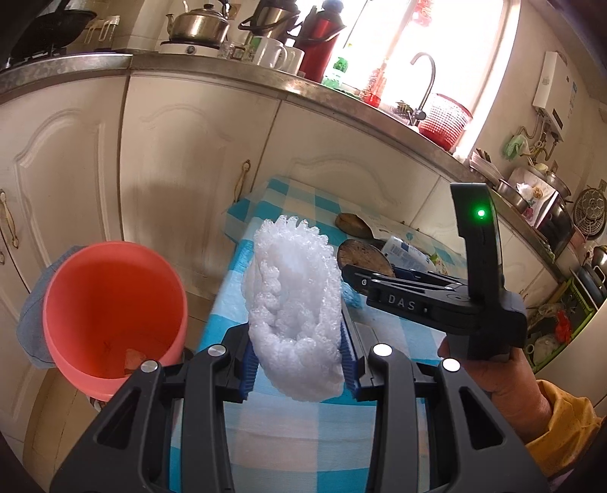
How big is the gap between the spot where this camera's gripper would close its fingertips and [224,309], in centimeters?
8.6

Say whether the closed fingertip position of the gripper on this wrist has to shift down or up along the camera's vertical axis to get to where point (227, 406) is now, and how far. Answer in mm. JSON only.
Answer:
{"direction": "down", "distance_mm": 70}

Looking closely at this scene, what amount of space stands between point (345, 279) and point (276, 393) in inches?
5.17

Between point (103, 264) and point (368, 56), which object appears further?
point (368, 56)

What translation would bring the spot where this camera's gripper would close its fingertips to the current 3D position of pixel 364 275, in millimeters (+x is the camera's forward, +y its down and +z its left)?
(72, -10, -58)

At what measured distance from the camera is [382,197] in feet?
1.698

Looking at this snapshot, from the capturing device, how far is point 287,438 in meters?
0.117

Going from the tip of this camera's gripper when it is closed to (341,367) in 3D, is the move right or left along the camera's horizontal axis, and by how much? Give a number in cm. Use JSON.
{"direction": "right", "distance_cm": 1.7}

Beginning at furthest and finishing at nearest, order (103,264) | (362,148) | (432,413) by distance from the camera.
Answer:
(362,148)
(103,264)
(432,413)

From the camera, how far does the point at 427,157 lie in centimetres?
43.2

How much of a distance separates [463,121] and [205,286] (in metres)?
1.251

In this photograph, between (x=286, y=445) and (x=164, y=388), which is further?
(x=286, y=445)

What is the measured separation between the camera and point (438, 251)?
0.510 meters

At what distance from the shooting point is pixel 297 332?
87 millimetres

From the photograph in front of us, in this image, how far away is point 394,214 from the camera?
0.541m

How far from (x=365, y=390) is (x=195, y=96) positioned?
56.5 cm

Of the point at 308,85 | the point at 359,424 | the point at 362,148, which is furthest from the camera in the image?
the point at 362,148

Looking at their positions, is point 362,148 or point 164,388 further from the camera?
point 362,148

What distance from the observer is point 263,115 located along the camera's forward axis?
1.395 feet

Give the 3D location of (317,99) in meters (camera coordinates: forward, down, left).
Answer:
(0.383, -0.287, -0.034)

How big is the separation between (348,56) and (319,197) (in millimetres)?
789

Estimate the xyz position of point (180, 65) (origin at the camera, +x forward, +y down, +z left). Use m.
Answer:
(0.333, -0.392, 0.256)

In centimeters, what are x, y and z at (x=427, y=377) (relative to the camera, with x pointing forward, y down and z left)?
(6.5, 4.6, -4.6)

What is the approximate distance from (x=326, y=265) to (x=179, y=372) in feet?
0.254

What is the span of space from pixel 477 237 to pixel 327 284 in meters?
0.106

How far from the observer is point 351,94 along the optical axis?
784mm

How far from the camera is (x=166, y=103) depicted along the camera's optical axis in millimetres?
400
